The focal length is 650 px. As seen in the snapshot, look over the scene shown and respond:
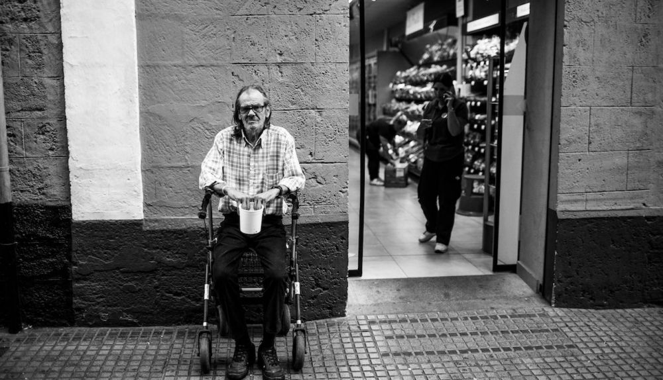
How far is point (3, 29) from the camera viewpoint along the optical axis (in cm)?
478

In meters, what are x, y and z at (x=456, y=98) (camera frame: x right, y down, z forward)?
(1.38, -1.02, 7.20)

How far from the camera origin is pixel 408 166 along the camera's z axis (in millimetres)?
12781

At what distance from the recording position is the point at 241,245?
423 cm

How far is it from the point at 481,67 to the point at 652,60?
4442 mm

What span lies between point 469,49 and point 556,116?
16.5 ft

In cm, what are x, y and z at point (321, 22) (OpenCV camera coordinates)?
(-7, -127, 492)

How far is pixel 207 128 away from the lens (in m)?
4.95

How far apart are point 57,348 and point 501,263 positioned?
13.2ft

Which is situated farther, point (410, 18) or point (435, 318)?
point (410, 18)

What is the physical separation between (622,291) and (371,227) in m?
3.54

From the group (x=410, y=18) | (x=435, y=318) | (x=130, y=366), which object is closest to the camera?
(x=130, y=366)

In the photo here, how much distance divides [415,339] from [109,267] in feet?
7.86

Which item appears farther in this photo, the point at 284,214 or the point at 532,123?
the point at 532,123

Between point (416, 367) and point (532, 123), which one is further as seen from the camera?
point (532, 123)

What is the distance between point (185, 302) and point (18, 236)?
1366mm

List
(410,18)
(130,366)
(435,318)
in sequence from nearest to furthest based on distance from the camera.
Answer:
(130,366), (435,318), (410,18)

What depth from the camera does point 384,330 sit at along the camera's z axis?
5.03 metres

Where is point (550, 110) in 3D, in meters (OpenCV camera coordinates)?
(1.85, -0.67, 5.51)

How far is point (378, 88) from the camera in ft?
58.1

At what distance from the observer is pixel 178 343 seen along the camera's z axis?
4.82 metres

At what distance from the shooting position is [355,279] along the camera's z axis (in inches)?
231

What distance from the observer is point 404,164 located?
12312mm
